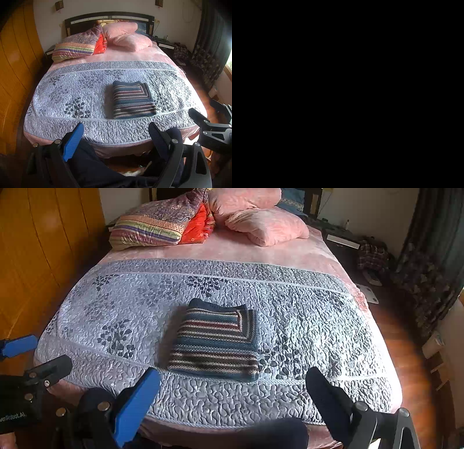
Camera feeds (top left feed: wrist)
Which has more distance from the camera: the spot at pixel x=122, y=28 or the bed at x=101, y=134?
The spot at pixel x=122, y=28 is further away.
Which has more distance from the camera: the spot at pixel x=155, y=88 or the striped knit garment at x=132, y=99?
The spot at pixel x=155, y=88 is further away.
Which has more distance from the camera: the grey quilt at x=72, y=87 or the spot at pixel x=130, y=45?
The spot at pixel x=130, y=45 is further away.
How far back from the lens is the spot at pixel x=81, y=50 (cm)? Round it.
81 centimeters.
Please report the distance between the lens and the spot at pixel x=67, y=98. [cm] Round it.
Roughly 59 centimeters.
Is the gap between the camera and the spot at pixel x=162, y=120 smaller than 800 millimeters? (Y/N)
Y
